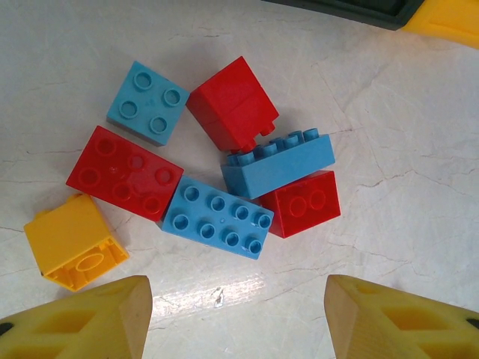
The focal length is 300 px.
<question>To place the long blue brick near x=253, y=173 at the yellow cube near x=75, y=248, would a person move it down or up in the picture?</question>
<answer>Down.</answer>
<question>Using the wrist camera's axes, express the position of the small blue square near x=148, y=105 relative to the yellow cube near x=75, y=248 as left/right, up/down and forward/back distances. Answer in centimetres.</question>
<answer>2.7 centimetres right, 6.8 centimetres up and 1.9 centimetres forward.</answer>
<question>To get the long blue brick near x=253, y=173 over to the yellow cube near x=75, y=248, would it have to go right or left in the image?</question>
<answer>Left.</answer>
